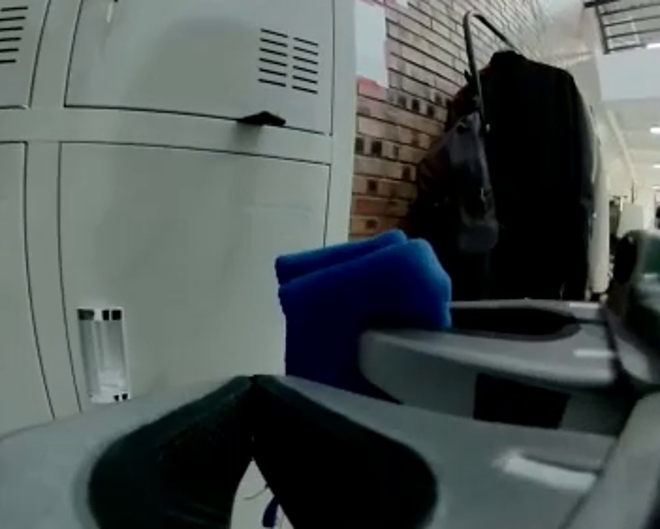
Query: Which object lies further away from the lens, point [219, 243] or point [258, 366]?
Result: Point [258, 366]
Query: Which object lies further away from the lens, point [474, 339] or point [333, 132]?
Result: Point [333, 132]
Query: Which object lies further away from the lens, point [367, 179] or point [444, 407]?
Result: Point [367, 179]
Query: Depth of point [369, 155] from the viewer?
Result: 33.9 in
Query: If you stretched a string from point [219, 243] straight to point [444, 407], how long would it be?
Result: 8.7 in
